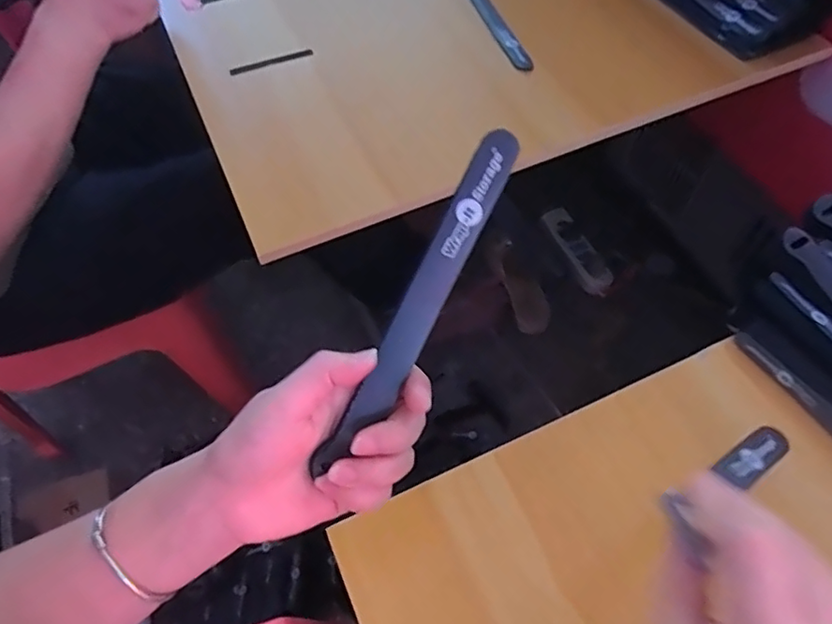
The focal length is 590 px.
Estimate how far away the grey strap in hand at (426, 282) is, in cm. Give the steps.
Edges: (508, 129), (322, 475)
Physical size ≈ 19.9 cm
Size in pixels = √((508 - 322)² + (475 - 129)²) = 393 px
Distance from the camera = focal length × physical size / size in pixels = 590 × 19.9 / 393 = 29.9 cm
